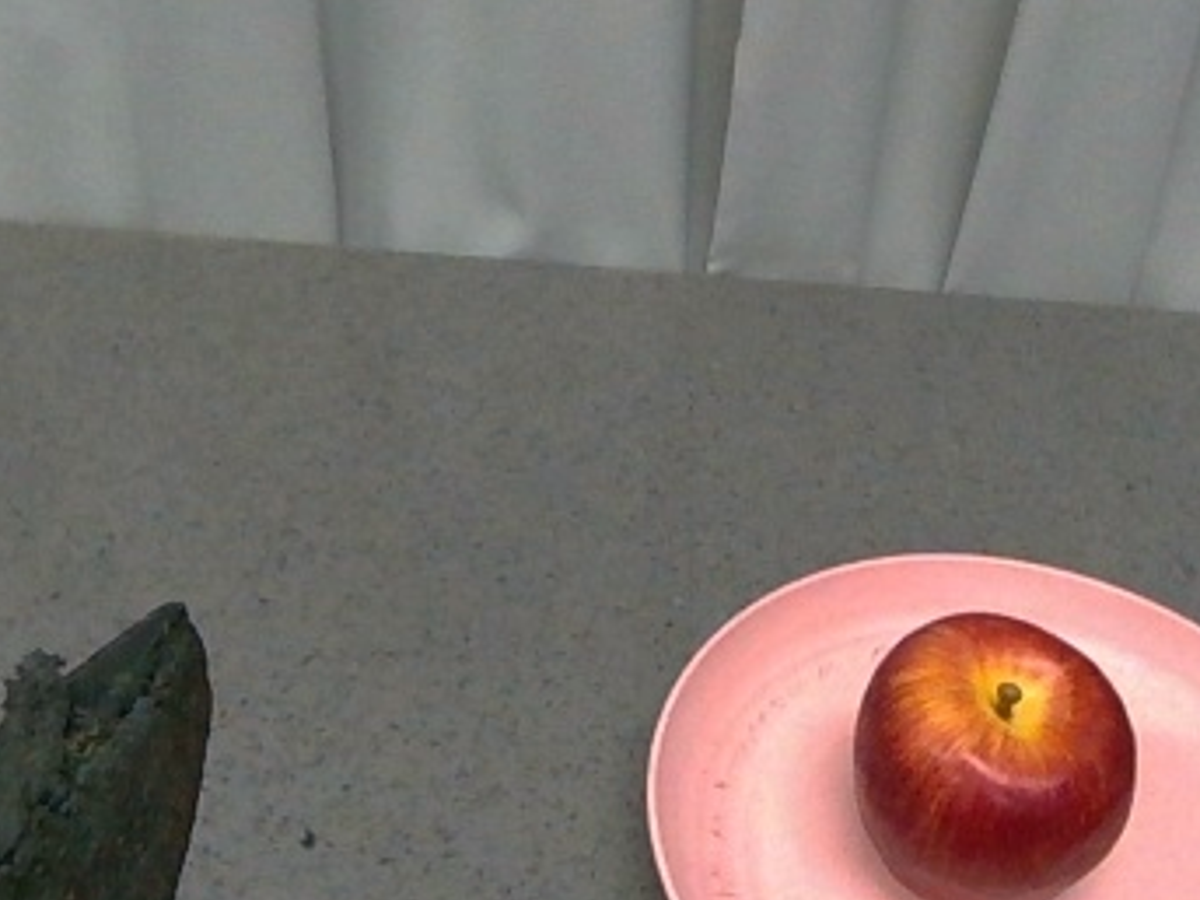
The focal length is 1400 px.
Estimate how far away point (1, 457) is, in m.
0.59
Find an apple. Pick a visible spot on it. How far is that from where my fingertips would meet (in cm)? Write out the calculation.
Where the fingertips would meet: at (790, 656), depth ~ 10.2 cm
Apple: at (988, 730), depth ~ 38.5 cm
Forward = object depth - fingertip depth = 38.5 - 10.2 = 28.3 cm
Right of the fingertips ~ 8.3 cm
Down from the fingertips ~ 7.2 cm
Total distance = sqrt(forward**2 + right**2 + down**2) = sqrt(28.3**2 + 8.3**2 + 7.2**2) = 30.4 cm
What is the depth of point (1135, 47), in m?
0.66
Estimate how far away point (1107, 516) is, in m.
0.59
